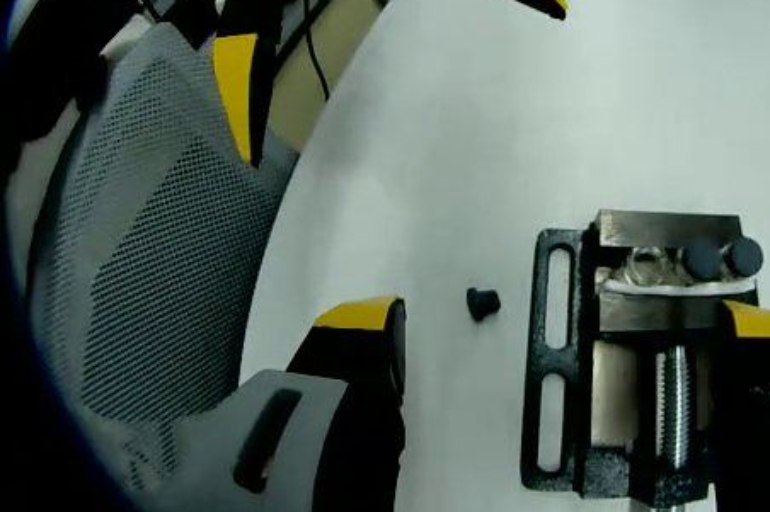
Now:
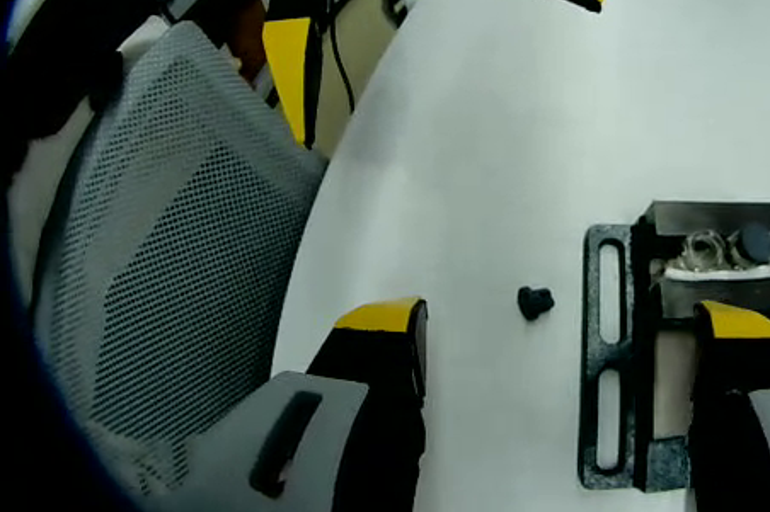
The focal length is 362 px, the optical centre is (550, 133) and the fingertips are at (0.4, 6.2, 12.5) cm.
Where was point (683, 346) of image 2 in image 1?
[622, 356]
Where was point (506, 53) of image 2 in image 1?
[477, 54]
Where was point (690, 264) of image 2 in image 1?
[633, 277]
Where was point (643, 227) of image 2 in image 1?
[592, 234]
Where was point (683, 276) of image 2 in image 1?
[625, 289]
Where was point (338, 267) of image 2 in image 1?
[305, 263]
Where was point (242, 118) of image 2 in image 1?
[217, 114]
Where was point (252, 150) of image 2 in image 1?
[227, 145]
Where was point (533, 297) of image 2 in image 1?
[479, 299]
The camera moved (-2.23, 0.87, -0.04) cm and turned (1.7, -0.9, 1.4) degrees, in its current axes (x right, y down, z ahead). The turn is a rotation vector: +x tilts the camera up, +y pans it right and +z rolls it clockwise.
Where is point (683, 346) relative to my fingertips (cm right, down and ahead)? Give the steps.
Same point in image 1: (622, 356)
Lens distortion: too large to triangulate
Depth by eye ≈ 14.0 cm
Right of the camera ≈ 6.3 cm
Down from the camera ≈ 10.0 cm
Offset = (right, down, depth) - fingertips = (6.3, 10.0, 14.0) - (0.4, 6.2, 12.5) = (5.9, 3.8, 1.5) cm
Between the fingers? no
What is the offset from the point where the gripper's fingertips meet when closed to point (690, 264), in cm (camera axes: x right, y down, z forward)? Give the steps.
Same point in image 1: (633, 277)
Lens distortion: too large to triangulate
Depth by eye ≈ 14.6 cm
Right of the camera ≈ 6.3 cm
Down from the camera ≈ 5.9 cm
Offset = (right, down, depth) - fingertips = (6.3, 5.9, 14.6) - (0.4, 6.2, 12.5) = (5.9, -0.3, 2.1) cm
Between the fingers? no
